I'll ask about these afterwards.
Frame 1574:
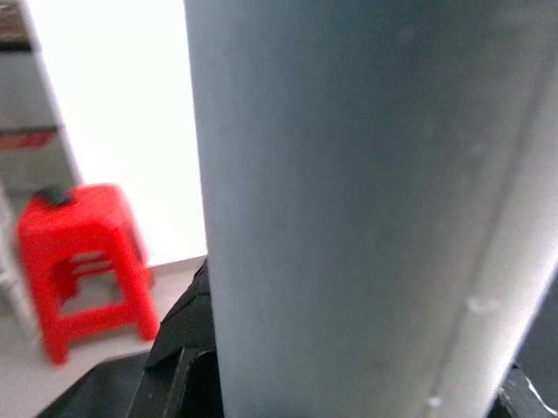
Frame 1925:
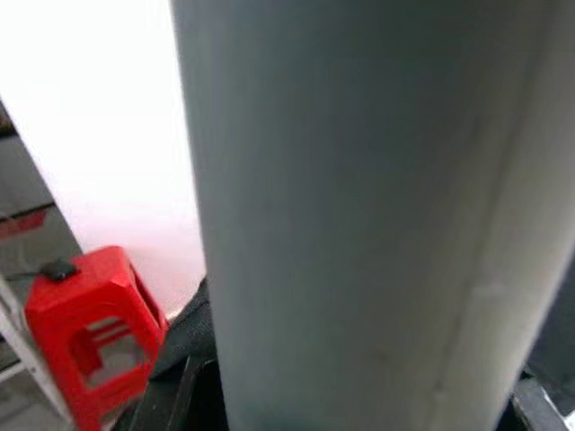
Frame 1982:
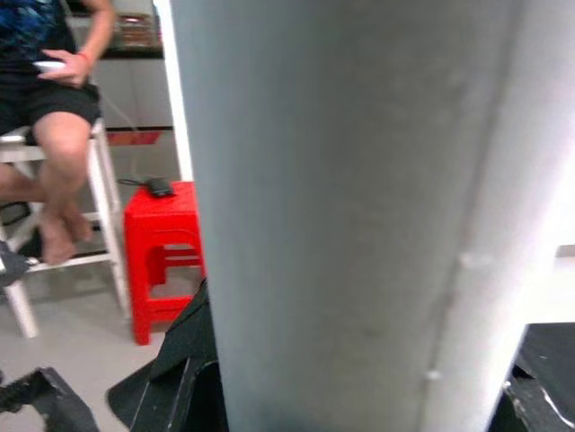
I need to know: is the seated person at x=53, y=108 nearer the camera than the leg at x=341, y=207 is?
no
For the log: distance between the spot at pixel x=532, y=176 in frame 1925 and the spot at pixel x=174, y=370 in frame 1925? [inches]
2.5 in
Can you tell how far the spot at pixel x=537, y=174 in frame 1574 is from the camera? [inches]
1.7 in
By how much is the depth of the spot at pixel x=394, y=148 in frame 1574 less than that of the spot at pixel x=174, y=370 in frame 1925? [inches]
1.0 in
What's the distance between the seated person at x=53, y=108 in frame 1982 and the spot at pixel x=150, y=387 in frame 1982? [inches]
46.5 in
